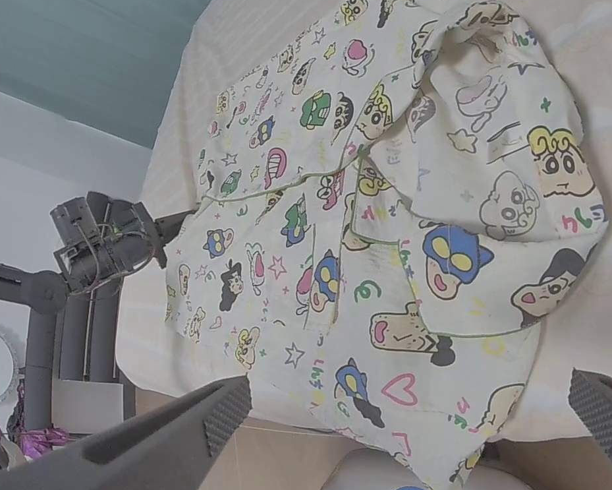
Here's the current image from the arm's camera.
What's the depth of the spot at pixel (416, 24) in this frame? Tell me briefly.
Answer:
It's 244 millimetres away.
What's the depth of the spot at pixel (144, 312) in this frame? Tell me briefly.
Answer:
It's 756 millimetres away.
What's the depth of the spot at pixel (464, 311) in this frame? Tell me briefly.
Answer:
It's 176 millimetres away.
